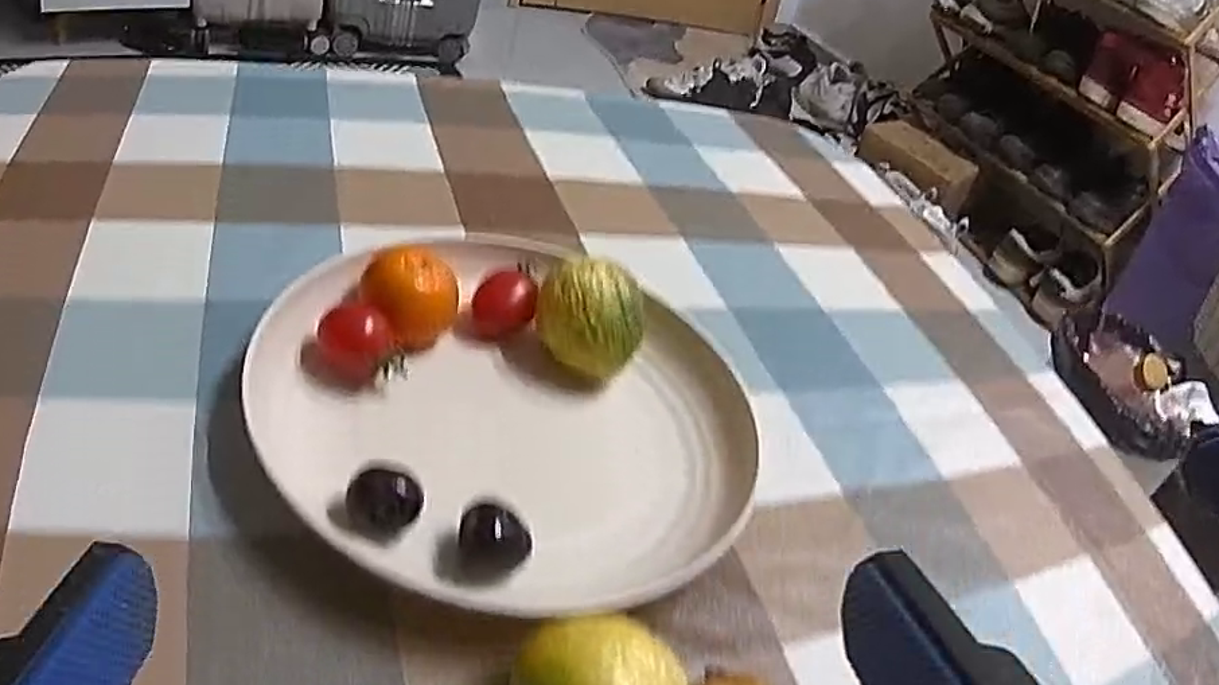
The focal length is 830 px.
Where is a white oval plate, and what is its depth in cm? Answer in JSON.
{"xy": [635, 479], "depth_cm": 31.8}
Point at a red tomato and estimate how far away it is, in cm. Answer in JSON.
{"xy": [507, 291], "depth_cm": 36.2}
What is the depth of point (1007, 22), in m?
1.528
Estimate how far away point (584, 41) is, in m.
2.298
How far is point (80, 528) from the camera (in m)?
0.253
